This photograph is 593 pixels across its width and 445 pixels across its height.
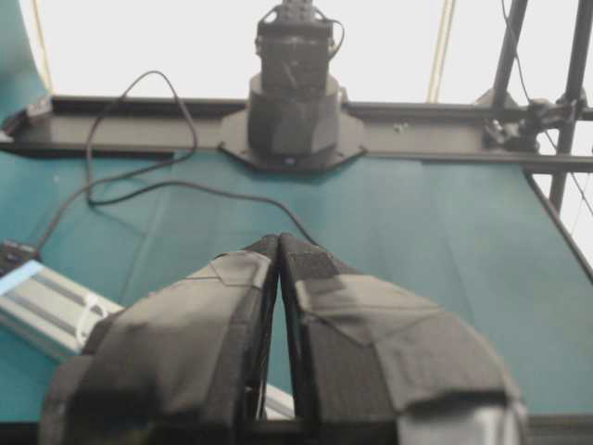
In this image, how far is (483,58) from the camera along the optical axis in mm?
1267

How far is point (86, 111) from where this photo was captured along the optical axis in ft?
3.009

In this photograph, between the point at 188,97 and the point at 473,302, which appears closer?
the point at 473,302

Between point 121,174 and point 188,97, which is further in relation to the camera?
point 188,97

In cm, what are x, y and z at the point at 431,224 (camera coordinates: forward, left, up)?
(66.9, -16.3, -1.8)

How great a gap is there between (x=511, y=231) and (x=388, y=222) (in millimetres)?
139

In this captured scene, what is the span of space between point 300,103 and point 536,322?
370 mm

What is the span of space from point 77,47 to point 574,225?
109.2 cm

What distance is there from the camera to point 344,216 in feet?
2.226

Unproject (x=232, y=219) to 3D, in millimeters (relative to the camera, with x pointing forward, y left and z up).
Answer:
(667, 62, -11)

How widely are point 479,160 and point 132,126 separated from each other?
494mm

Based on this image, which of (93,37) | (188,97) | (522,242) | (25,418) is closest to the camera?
(25,418)

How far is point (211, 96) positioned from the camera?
930 millimetres

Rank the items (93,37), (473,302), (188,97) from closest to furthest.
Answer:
(473,302) → (188,97) → (93,37)

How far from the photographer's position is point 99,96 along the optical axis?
0.922 metres

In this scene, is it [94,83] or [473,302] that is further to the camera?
[94,83]

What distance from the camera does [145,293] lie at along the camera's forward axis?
563 mm

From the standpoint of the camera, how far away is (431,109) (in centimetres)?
93.2

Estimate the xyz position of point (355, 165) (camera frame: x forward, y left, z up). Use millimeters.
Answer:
(780, -90, 58)

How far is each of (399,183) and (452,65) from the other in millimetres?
651

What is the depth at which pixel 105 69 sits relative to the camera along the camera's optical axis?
134.8 cm

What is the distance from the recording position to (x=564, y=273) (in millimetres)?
605

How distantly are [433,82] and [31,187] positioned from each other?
91.2cm
